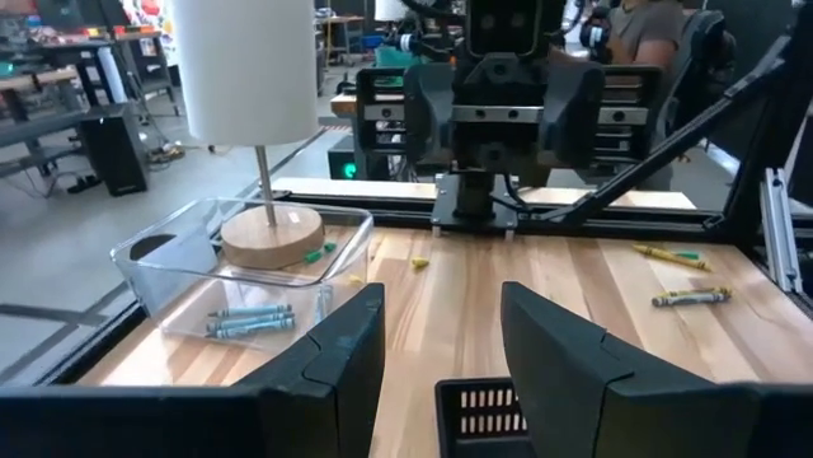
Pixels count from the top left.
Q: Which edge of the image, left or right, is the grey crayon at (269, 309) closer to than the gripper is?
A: left
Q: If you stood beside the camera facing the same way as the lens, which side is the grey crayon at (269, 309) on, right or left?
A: left
